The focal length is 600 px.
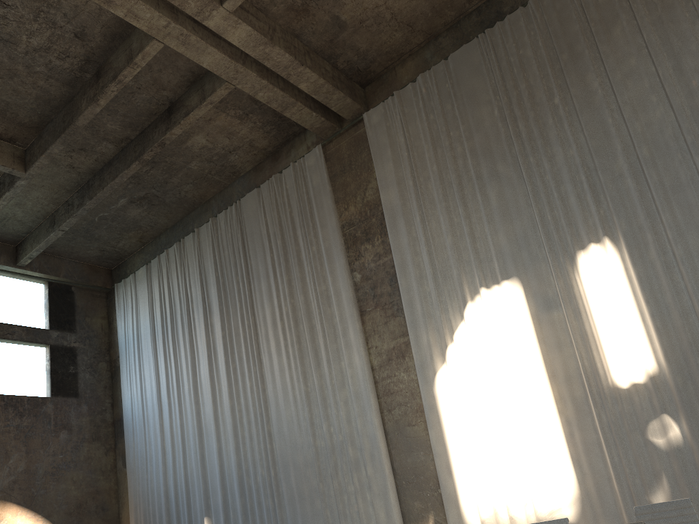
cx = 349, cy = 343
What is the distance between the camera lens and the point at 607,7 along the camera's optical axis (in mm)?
8732

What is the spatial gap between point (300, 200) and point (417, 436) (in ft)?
17.7

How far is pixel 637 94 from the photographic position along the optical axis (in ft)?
27.3

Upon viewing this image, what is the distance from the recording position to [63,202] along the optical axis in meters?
13.6

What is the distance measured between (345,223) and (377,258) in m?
1.15

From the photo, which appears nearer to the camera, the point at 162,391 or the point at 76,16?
the point at 76,16

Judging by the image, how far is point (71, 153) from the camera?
39.6 ft

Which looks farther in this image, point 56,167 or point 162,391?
point 162,391

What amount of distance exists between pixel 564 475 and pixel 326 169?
7.25 metres

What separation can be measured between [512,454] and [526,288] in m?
2.46

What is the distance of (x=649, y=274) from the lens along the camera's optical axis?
25.9 ft

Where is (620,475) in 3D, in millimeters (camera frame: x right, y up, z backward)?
(3528, -1723, -7820)

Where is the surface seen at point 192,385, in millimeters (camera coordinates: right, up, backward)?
(-3557, -967, -13563)

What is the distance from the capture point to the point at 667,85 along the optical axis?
8020 mm

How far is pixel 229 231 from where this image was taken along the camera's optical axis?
13.5m

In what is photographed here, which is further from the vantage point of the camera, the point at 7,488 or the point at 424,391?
the point at 7,488

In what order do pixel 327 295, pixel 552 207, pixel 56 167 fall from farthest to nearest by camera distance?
pixel 56 167, pixel 327 295, pixel 552 207

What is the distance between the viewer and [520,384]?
28.9 ft

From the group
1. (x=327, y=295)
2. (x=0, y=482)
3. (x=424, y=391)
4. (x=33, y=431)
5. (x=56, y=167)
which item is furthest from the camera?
(x=33, y=431)

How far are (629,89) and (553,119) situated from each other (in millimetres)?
1060

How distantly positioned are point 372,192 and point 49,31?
5.82 m

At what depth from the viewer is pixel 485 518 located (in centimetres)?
883

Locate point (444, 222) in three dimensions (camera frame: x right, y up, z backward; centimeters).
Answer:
(157, 201, -996)
